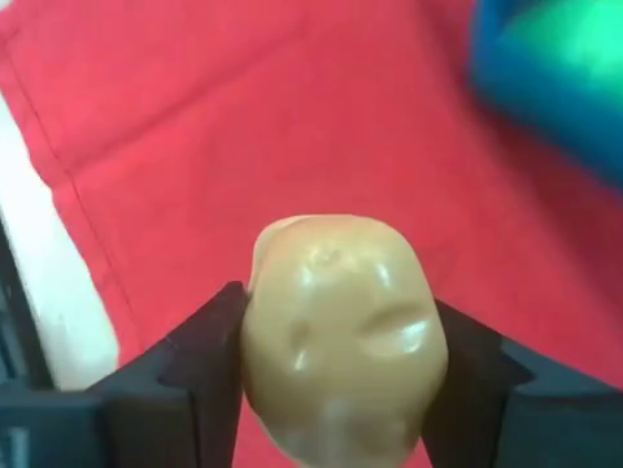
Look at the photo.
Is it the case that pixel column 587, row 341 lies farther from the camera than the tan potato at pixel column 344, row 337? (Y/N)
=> Y.
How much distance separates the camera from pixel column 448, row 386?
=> Approx. 77 millimeters.
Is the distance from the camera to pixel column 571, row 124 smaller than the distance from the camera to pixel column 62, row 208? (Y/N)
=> Y.
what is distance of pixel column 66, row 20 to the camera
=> Approx. 207 millimeters.
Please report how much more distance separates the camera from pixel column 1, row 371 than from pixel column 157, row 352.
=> Approx. 141 millimeters.
